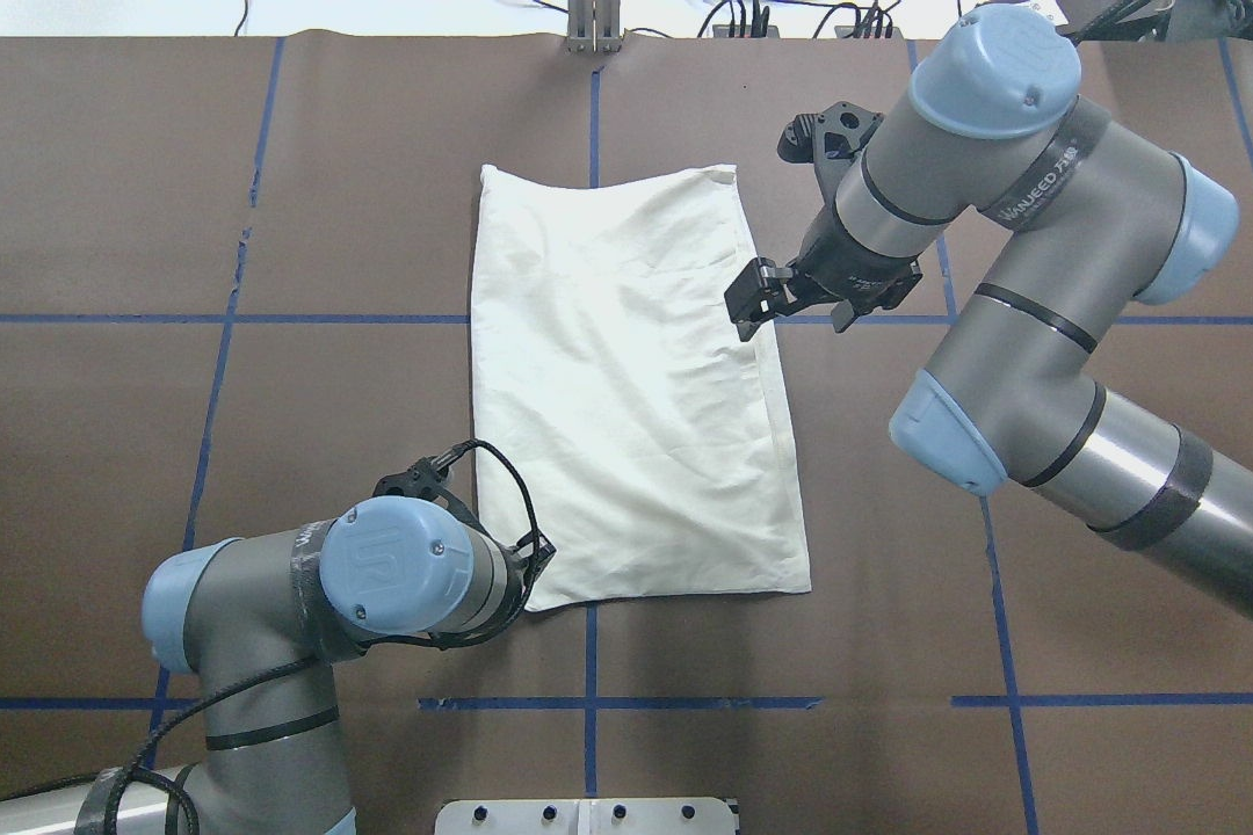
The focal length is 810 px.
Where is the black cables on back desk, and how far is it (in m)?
(741, 14), 1.138 m
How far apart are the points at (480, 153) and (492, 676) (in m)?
0.603
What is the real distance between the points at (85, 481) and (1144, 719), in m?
1.058
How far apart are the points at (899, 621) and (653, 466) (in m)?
0.282
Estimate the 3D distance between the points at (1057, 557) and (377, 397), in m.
0.714
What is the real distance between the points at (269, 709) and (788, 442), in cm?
55.1
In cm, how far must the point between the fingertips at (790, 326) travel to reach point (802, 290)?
9.2
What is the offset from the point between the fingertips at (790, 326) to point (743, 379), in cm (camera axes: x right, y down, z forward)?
-2.0, 4.1, 14.2
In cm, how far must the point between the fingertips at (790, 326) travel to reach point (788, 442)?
16.0
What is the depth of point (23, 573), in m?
0.791
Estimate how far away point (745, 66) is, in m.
1.027
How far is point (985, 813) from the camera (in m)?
0.729
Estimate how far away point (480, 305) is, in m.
0.883
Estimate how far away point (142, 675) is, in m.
0.760
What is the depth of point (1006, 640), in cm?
78.3
